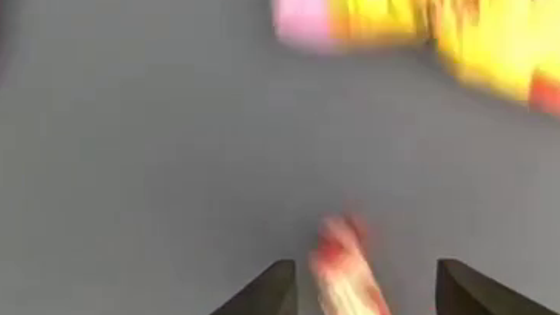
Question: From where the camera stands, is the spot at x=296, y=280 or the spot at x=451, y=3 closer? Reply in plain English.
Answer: Going with the spot at x=451, y=3.

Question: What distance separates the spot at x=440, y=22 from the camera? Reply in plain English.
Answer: Estimated at 91 millimeters.

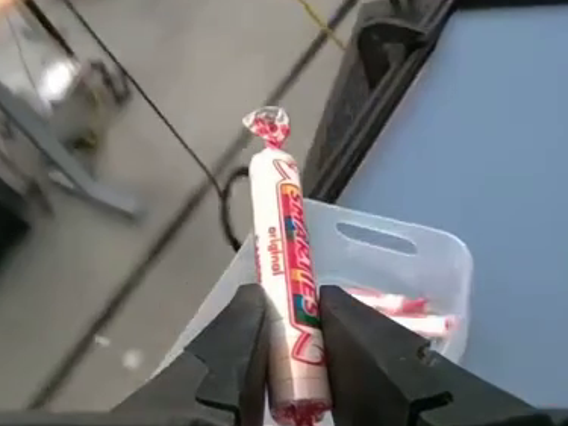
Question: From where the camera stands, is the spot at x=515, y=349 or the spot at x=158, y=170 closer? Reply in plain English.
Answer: Going with the spot at x=515, y=349.

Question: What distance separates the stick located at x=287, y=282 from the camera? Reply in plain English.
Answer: Estimated at 103 millimeters.

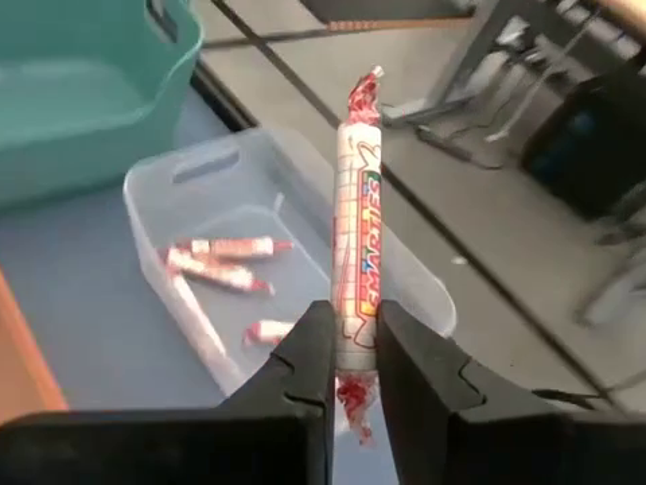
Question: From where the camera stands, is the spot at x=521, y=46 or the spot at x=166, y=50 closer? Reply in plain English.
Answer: Going with the spot at x=166, y=50.

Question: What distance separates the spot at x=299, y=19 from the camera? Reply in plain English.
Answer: Estimated at 2466 millimeters.

